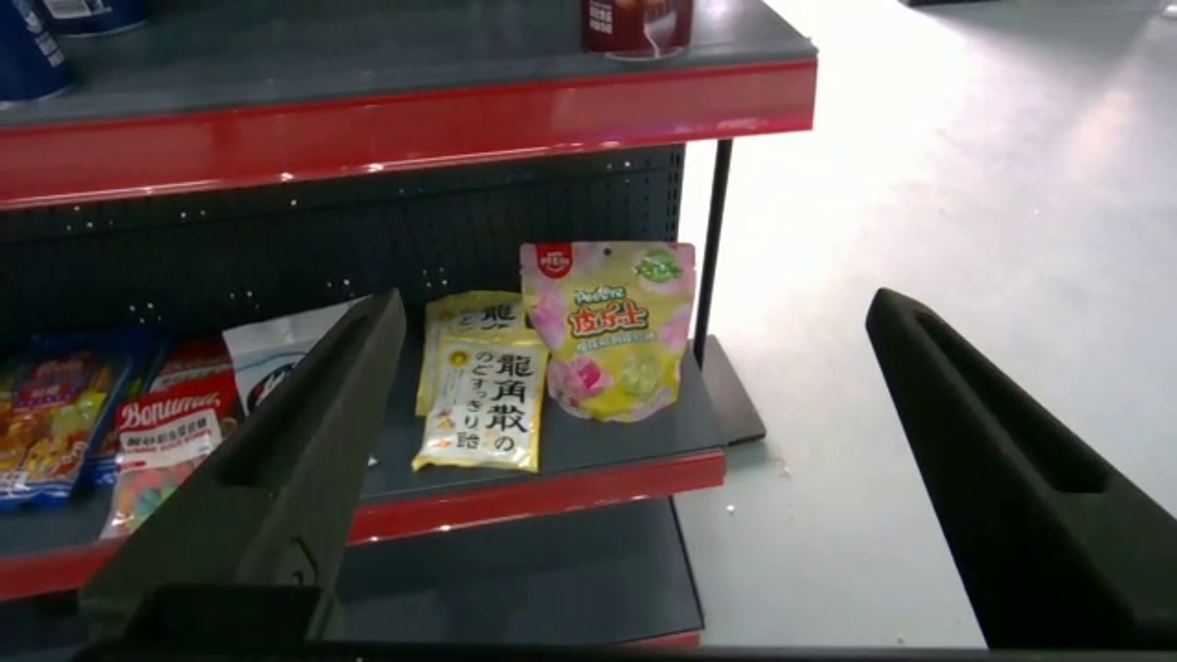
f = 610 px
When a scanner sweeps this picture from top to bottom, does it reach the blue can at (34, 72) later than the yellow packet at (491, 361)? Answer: no
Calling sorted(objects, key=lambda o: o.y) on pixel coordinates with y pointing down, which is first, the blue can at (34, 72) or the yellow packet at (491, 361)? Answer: the blue can
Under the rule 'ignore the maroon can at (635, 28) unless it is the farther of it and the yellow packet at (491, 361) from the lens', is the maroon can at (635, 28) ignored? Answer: yes
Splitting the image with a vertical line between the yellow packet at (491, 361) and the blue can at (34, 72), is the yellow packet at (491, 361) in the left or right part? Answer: right
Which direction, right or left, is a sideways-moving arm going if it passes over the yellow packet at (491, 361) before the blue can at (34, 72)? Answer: left
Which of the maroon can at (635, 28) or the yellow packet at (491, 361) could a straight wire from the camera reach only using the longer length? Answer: the yellow packet
